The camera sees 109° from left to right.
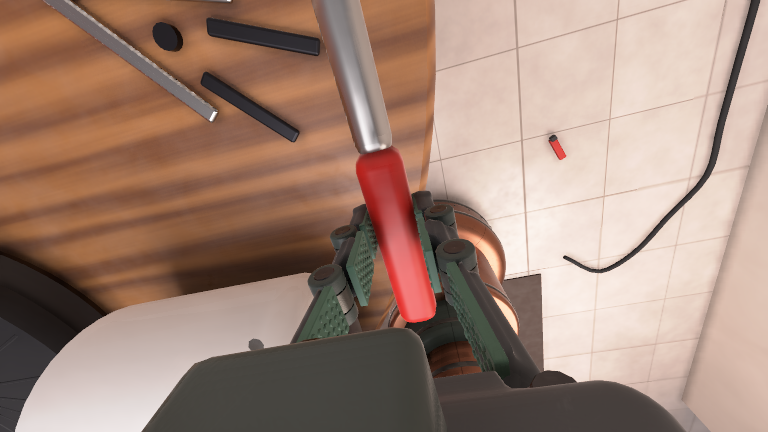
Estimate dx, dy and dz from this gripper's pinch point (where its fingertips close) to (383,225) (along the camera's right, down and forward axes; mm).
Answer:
(-7, -2, -9)

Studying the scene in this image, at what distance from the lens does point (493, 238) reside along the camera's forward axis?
38.66 inches

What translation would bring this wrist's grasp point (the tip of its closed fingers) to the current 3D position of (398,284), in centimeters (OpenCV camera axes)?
(0.3, 3.8, 1.0)

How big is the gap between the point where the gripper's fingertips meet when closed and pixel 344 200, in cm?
18.1

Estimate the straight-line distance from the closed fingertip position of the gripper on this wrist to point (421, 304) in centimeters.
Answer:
5.9

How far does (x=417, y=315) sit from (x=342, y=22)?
0.581 ft

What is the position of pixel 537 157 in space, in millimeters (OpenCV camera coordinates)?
(577, -220, 1032)

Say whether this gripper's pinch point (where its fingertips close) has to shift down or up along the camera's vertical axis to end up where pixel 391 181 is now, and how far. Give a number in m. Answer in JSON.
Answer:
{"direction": "up", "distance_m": 0.026}

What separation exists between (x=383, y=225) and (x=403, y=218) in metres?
0.01

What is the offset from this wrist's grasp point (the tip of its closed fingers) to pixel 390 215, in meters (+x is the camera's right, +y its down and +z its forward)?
(-0.003, -0.007, -0.013)

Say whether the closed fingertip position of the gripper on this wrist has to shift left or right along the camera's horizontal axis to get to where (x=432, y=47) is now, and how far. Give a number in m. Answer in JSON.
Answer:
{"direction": "right", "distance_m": 0.042}

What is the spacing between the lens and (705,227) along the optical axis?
3.695 ft

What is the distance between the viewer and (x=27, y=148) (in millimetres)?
328

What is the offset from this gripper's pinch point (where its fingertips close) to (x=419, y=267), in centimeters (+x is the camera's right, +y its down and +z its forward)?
(1.6, 2.6, 0.5)

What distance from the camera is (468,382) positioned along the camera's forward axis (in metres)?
0.05

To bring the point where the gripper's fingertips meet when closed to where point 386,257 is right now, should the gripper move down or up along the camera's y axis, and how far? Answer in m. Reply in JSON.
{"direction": "down", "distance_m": 0.019}

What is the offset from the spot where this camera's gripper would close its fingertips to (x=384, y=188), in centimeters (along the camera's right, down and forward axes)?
(-0.7, -2.2, -2.0)

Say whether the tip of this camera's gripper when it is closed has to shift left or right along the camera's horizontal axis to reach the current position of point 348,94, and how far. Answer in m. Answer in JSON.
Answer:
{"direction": "left", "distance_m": 0.025}

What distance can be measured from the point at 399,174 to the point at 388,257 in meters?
0.05

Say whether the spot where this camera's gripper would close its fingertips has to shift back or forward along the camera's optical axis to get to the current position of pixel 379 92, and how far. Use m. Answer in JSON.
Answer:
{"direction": "back", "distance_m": 0.030}
